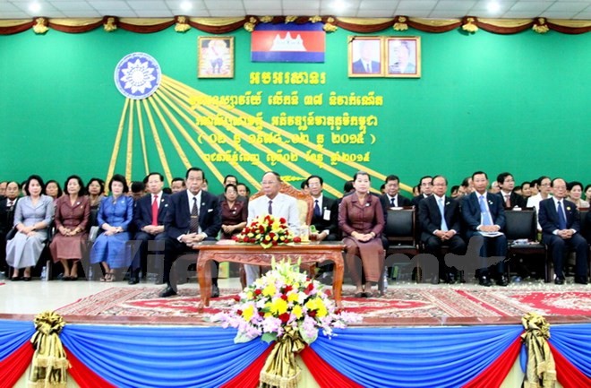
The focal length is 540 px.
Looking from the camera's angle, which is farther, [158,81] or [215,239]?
[158,81]

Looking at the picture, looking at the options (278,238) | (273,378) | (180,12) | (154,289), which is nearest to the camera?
(273,378)

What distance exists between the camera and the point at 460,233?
6.36 meters

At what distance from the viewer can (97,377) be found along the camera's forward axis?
2900mm

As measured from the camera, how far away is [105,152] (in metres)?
7.95

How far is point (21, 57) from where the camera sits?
8023 mm

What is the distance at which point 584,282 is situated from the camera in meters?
5.95

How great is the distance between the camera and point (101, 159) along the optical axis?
26.1 ft

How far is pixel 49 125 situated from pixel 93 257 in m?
2.80

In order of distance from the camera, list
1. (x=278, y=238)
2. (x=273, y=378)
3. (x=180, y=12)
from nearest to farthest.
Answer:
(x=273, y=378)
(x=278, y=238)
(x=180, y=12)

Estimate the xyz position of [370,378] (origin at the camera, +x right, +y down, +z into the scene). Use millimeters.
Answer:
(385, 950, 2789)

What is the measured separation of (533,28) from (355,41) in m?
2.64

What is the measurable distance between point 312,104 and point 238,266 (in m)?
2.64

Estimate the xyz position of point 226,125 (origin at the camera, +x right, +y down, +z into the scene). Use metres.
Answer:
(-1.01, -1.01, 7.95)

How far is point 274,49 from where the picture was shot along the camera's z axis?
26.1 ft

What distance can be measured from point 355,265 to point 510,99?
14.1 feet

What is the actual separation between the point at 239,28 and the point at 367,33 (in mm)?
1886

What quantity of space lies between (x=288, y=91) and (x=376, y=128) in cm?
140

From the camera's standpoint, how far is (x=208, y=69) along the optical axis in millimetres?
7980

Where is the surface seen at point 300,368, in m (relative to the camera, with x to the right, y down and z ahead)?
(0.02, 0.88, 2.74)

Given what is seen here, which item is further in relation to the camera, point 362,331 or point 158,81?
point 158,81

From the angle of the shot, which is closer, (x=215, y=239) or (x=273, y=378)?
(x=273, y=378)

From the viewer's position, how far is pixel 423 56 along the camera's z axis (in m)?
7.98
